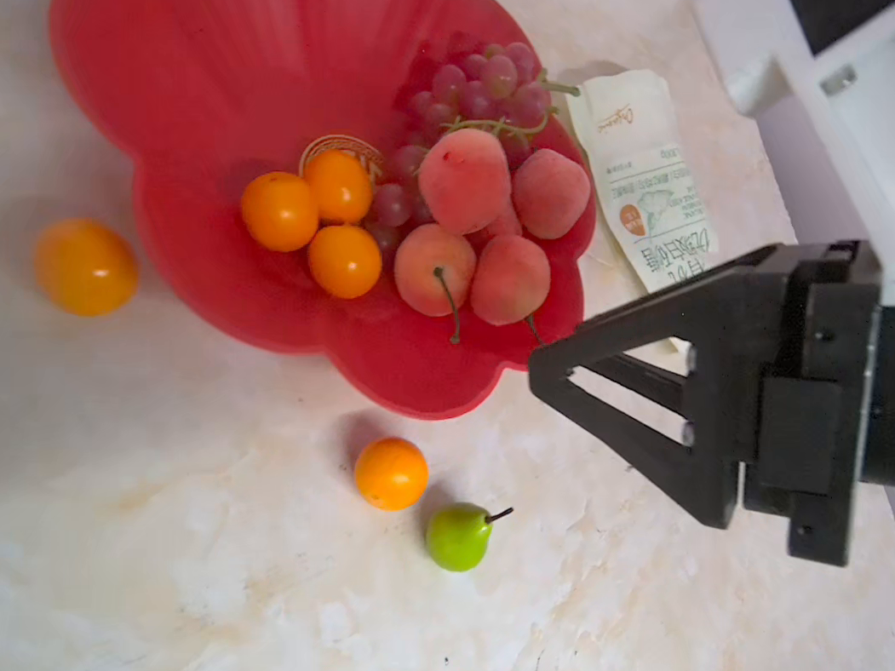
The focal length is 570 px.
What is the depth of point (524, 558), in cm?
31.5
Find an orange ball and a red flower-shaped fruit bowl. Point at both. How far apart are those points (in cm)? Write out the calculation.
Orange ball: pixel (278, 202), depth: about 24.6 cm
Red flower-shaped fruit bowl: pixel (232, 43), depth: about 26.3 cm
Gap in the image plane: about 8.0 cm
Depth gap = 26.3 - 24.6 = 1.7 cm
Distance = sqrt(gap in the image plane^2 + depth gap^2) = sqrt(8.0^2 + 1.7^2) = 8.2 cm
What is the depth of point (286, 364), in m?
0.263
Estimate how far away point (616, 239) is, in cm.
42.6
